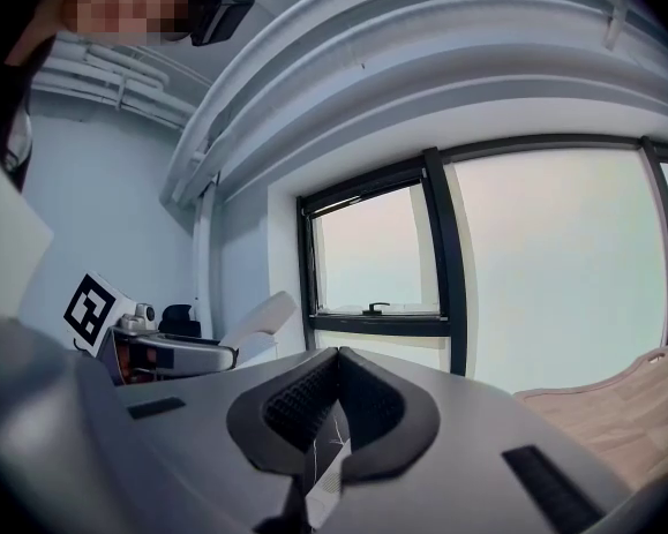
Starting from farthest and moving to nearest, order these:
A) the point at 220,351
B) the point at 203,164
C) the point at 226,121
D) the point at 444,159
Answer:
1. the point at 226,121
2. the point at 203,164
3. the point at 444,159
4. the point at 220,351

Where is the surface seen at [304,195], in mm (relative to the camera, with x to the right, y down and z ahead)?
(-221, -520, 1213)

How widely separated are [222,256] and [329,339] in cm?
115.6

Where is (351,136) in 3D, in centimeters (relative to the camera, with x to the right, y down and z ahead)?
(7.5, -61.2, 70.6)

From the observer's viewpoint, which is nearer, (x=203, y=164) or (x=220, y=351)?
(x=220, y=351)

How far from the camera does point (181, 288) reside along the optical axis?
1.299 metres

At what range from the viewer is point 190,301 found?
4.306 feet

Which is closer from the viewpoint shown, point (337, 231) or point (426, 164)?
point (426, 164)

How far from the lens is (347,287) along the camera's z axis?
109.5cm

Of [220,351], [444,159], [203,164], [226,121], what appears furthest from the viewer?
[226,121]

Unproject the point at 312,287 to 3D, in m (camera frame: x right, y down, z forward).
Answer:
(-0.148, 0.140, 1.168)

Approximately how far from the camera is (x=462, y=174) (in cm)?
72.9

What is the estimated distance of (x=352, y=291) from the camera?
1.077 metres

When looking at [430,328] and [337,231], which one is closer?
[430,328]

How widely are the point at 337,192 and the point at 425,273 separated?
2.396 feet

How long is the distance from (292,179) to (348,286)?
747 millimetres

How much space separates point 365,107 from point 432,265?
0.863m

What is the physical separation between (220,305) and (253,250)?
0.721m

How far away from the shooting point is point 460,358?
635 mm

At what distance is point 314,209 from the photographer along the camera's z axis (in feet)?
3.817

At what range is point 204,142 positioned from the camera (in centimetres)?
140.3

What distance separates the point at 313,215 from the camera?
1.183 m

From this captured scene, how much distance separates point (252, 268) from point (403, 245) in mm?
940
